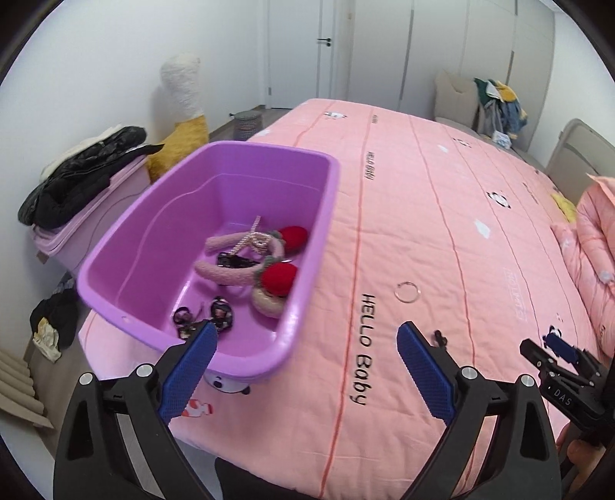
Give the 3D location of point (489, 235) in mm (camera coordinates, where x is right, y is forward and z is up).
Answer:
(532, 542, 64)

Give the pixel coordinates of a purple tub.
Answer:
(308, 246)

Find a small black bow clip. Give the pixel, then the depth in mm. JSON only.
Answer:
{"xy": [440, 339], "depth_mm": 342}

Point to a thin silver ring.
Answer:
[408,291]

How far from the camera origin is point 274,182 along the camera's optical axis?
1.383 ft

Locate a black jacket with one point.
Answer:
[85,173]

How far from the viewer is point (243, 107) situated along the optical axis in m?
2.376

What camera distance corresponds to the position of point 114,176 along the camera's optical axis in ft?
2.365

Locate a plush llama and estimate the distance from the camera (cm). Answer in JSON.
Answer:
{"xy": [181, 112], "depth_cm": 121.3}

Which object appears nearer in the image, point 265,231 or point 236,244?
point 236,244

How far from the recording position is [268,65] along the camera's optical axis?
222.7 centimetres

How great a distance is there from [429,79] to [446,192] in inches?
68.48

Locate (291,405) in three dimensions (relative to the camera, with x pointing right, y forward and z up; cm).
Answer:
(-2.4, 28.0, -20.5)

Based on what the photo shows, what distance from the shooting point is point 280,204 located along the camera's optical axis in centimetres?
44.9

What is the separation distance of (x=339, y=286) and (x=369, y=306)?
0.214 feet

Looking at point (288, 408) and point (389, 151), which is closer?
point (288, 408)

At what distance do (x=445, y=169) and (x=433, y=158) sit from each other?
8.6 cm

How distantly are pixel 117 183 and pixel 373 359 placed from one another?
3.656 ft

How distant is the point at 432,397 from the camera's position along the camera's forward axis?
70mm

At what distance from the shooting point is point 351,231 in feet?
1.670

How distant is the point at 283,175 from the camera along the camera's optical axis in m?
0.408

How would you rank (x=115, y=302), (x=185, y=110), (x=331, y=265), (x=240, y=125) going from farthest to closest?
(x=240, y=125), (x=185, y=110), (x=331, y=265), (x=115, y=302)
